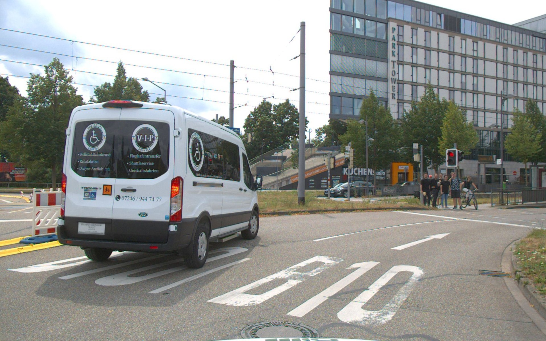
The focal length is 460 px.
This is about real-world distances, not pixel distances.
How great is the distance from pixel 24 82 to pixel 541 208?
4772 centimetres

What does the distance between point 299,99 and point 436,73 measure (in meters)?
60.6

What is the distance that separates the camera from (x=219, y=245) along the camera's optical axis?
8668 mm

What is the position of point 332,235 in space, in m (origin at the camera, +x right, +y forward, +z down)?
(1.50, 12.57, 1.77)

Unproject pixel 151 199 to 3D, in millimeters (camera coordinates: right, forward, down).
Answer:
(-1770, 6429, 421)

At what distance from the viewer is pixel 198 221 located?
7.19 metres

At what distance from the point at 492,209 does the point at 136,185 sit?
72.4 ft

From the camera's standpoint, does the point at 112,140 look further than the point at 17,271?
No

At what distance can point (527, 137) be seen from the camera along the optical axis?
4610 cm

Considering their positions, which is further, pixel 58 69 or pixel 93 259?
pixel 58 69

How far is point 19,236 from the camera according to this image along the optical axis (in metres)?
10.9

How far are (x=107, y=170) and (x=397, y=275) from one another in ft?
15.7

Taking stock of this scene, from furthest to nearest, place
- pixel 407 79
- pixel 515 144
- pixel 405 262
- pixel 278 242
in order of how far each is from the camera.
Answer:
pixel 407 79 > pixel 515 144 > pixel 278 242 > pixel 405 262

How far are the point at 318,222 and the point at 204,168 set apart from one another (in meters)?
8.51

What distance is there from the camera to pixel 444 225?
52.0 ft

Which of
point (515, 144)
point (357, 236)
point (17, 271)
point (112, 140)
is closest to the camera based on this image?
point (112, 140)

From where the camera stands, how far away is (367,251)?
10114 millimetres

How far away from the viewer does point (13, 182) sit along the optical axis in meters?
66.3

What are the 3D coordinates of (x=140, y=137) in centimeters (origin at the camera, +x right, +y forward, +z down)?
(-193, 649, -41)

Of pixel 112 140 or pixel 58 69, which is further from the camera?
pixel 58 69

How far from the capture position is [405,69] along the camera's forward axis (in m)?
72.9

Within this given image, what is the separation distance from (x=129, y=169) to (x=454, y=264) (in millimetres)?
6202

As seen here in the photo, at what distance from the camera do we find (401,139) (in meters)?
53.8
